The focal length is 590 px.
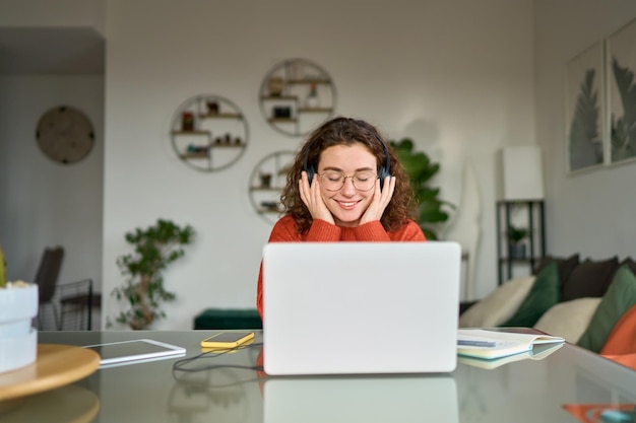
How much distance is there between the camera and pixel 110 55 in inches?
182

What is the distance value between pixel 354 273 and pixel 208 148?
12.6 ft

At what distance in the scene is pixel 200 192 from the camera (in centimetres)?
460

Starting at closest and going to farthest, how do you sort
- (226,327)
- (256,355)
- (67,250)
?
(256,355)
(226,327)
(67,250)

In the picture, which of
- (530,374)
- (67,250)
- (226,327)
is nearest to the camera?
(530,374)

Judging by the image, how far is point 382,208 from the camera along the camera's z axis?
167 centimetres

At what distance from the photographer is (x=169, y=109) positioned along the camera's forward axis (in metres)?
4.62

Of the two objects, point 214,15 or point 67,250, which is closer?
point 214,15

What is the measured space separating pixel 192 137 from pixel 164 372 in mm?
3818

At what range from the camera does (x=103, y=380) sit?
90 centimetres

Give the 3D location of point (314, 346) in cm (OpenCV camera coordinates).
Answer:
(-1, 21, 91)

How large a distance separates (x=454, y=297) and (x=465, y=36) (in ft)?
13.5

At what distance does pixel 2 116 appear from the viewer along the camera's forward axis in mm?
6363

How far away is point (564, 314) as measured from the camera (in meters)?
2.62

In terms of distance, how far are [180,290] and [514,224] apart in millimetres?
2613

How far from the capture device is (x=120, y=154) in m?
4.61

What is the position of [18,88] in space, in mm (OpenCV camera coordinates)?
(-3174, -1304, 6289)

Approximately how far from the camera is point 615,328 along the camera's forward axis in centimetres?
225

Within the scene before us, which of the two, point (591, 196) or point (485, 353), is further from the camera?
point (591, 196)

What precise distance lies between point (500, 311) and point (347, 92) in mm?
2135

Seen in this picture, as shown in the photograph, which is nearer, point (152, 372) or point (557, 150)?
point (152, 372)

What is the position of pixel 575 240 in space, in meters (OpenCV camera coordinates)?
(1.68, 0.19, 3.86)

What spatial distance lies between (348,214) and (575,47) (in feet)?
9.44
